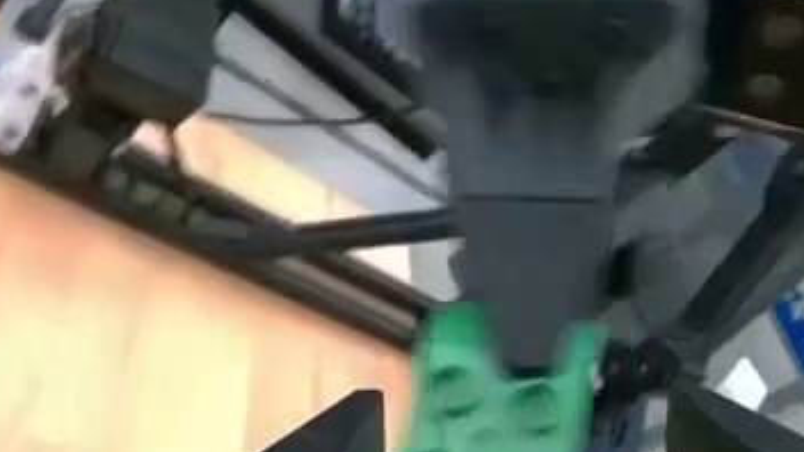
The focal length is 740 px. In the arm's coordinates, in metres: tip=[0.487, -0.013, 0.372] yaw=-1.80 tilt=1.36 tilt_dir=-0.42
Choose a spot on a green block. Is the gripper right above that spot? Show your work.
Green block: at (501, 430)
Spot straight below the gripper: below the picture
Gap right in the picture ≈ 0.013 m
Gap up in the picture ≈ 0.015 m
Picture right, in the arm's axes = (cos(yaw), sin(yaw)) = (cos(-1.80), sin(-1.80)) = (-0.227, -0.974)
Picture up, in the arm's axes = (-sin(yaw), cos(yaw)) = (0.974, -0.227)
Move = gap right × picture right + gap up × picture up = 0.013 × (-0.227, -0.974) + 0.015 × (0.974, -0.227) = (0.012, -0.016) m
Target = tip + move = (0.487, -0.013) + (0.012, -0.016) = (0.499, -0.029) m
Length of the move = √(0.012² + (-0.016)²) = 0.02000 m
Lined up (within 0.02 m)? 0.02000 ≥ 0.02, so no
